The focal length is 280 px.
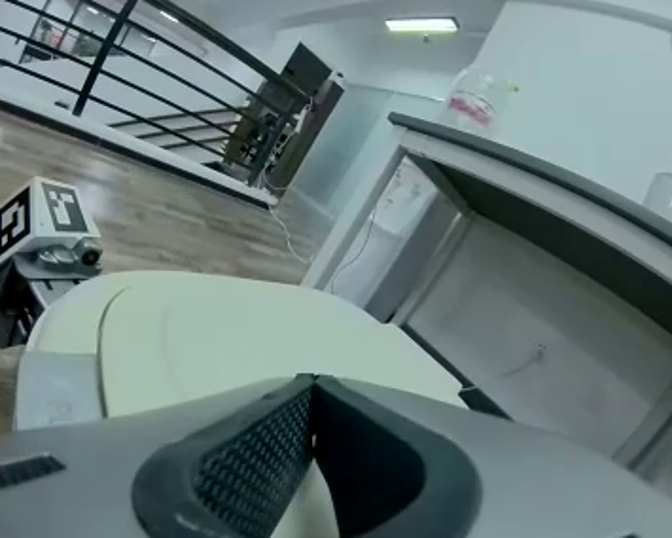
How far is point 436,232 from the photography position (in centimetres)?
123.6

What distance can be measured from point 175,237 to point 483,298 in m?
1.336

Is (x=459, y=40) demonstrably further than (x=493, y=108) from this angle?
Yes

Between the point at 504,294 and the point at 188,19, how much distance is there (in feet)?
7.697

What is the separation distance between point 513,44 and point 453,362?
5.603 ft

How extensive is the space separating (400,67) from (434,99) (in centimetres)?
81.1

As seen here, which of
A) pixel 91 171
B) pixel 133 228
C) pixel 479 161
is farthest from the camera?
pixel 91 171

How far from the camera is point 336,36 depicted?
156.13 inches

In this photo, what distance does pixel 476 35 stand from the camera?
8.727 ft

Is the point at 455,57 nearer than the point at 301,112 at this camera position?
No

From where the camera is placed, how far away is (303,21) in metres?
2.826

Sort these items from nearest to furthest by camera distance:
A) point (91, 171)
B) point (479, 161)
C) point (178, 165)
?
point (479, 161), point (91, 171), point (178, 165)

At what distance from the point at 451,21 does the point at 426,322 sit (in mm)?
3467

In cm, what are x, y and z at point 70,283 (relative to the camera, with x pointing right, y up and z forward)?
(-23.9, -1.9, 19.9)

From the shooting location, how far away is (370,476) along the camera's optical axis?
80 mm

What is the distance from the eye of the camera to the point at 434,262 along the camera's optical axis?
132.4 centimetres

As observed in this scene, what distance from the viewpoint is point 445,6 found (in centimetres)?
159.0

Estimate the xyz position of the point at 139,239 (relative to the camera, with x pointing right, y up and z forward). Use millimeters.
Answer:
(-693, 91, 869)

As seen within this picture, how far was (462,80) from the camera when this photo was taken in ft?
3.568

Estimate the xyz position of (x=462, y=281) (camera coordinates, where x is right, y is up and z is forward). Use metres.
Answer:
(0.584, -0.063, 1.275)

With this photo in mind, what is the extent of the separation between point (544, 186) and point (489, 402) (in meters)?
1.004

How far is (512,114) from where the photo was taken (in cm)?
116.5
